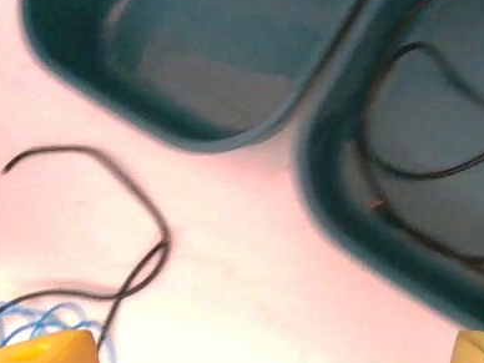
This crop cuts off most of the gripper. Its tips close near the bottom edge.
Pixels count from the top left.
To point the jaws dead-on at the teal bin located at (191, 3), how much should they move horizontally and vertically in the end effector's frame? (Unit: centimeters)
left: 5.2 cm, then up: 3.4 cm
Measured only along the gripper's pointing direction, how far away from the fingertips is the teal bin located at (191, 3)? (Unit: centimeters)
around 25.2 cm
